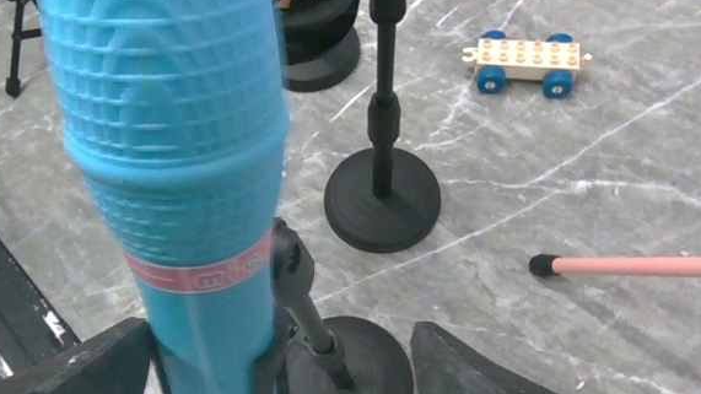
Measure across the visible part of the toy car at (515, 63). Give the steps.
Physical size ~ 11.2 cm
Opposite edges: (464, 61), (582, 67)
Apparent size = sqrt((582 - 464)**2 + (67 - 61)**2) = 118 px
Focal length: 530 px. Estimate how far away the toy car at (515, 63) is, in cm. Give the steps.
Distance from the camera = focal length * physical size / apparent size = 530 * 11.2 / 118 = 50.3 cm
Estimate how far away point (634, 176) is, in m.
0.491
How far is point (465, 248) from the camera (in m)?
0.486
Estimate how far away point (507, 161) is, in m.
0.515
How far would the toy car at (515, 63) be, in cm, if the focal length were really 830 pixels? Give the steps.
Distance from the camera = focal length * physical size / apparent size = 830 * 11.2 / 118 = 78.8 cm
